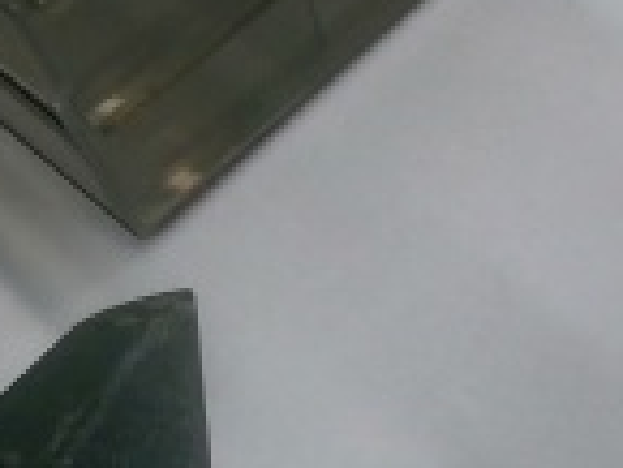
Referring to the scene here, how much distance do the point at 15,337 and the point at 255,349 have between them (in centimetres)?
5.5

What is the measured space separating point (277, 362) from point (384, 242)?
0.036 m

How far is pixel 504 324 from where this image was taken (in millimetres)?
193

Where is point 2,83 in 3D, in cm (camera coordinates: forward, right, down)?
(21.5, -6.4, -3.2)

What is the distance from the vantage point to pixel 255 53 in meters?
0.216

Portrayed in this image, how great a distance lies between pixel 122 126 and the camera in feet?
0.656

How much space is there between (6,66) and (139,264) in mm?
50

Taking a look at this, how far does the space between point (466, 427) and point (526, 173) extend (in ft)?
0.208

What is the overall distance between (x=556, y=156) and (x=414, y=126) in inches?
1.39

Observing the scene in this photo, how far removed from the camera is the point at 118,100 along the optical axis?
196 mm

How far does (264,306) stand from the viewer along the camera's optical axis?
0.208 m

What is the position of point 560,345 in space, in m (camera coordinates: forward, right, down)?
(0.187, 0.051, 0.023)

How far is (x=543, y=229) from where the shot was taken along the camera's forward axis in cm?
20.3

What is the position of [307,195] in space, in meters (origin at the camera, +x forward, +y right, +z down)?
(0.222, 0.000, -0.009)

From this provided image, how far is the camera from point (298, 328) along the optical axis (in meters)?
0.203

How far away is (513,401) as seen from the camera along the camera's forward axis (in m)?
0.183

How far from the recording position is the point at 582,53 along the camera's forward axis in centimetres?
22.8

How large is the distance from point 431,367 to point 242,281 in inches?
1.89
